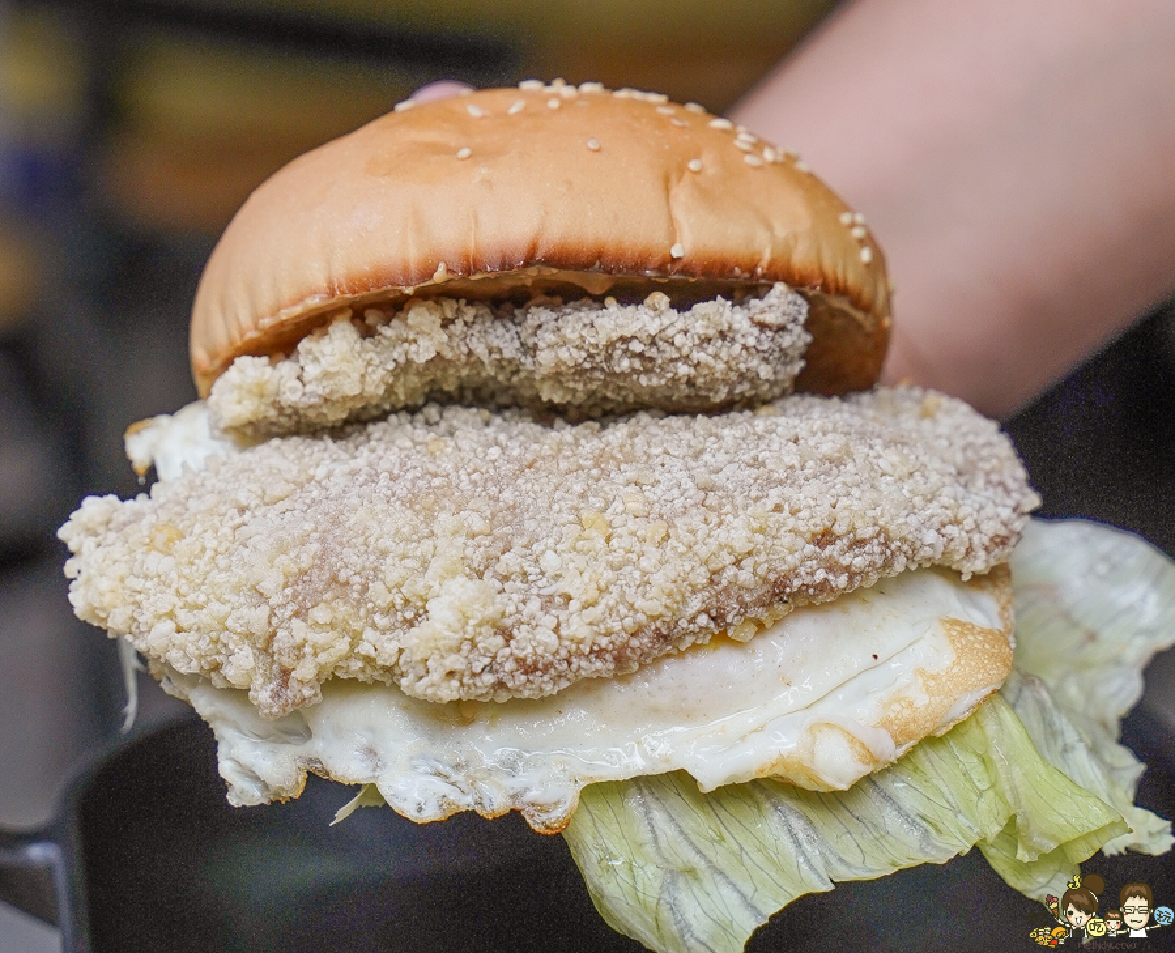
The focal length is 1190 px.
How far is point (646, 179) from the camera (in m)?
0.195
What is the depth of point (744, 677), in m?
0.194
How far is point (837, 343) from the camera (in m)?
0.234
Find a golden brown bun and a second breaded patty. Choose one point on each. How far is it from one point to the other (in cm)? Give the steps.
Golden brown bun: pixel (541, 220), depth: about 18.7 cm
Second breaded patty: pixel (532, 539), depth: about 18.7 cm
Difference across the image: about 5.0 cm
Depth difference = 18.7 - 18.7 = 0.0 cm
Straight-line distance = sqrt(difference across the image^2 + depth difference^2) = sqrt(5.0^2 + 0.0^2) = 5.0 cm
